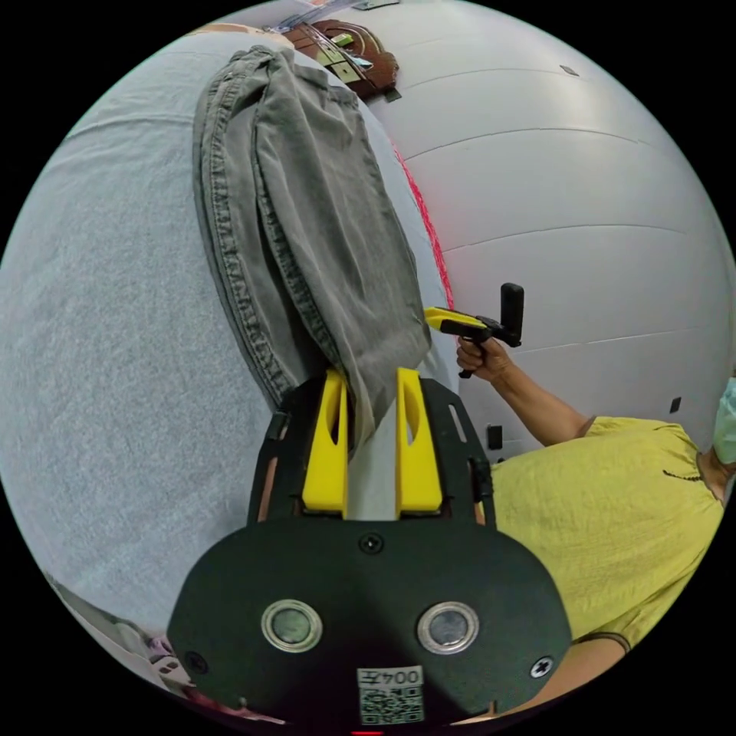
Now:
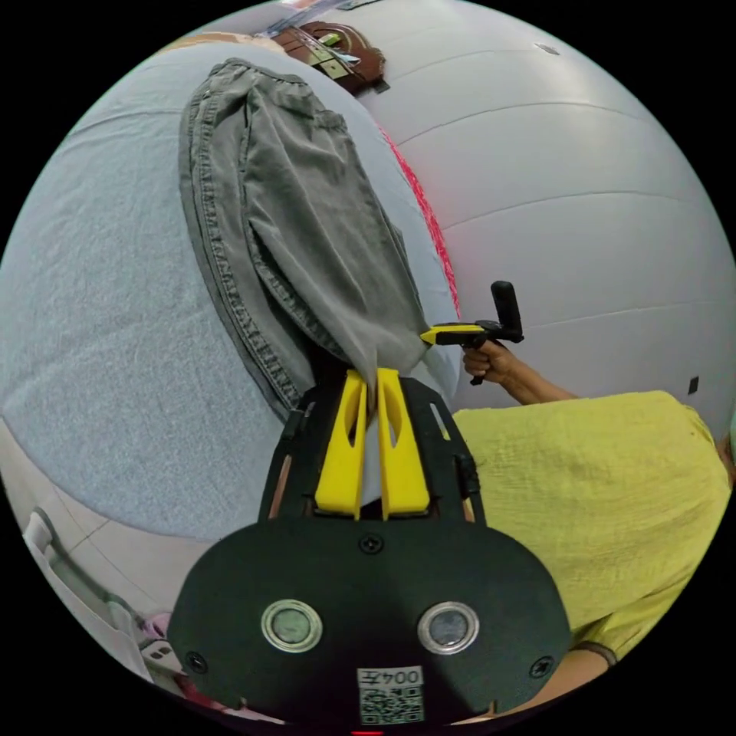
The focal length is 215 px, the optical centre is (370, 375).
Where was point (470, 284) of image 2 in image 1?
[467, 307]
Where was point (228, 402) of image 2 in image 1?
[251, 460]
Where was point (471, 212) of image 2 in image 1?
[473, 236]
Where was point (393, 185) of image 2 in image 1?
[404, 206]
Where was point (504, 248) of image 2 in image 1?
[503, 273]
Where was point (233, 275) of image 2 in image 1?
[257, 309]
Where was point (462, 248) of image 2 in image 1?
[462, 271]
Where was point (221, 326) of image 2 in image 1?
[240, 371]
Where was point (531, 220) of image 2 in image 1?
[531, 247]
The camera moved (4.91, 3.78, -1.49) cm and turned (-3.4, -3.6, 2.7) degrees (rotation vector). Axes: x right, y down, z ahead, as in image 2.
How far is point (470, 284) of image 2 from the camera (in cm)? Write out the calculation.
Match in image 1: (467, 307)
Lens distortion: too large to triangulate
Depth by eye ≈ 129.3 cm
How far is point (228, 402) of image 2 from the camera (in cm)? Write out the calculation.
Match in image 1: (251, 460)
Lens distortion: too large to triangulate
Depth by eye ≈ 17.2 cm
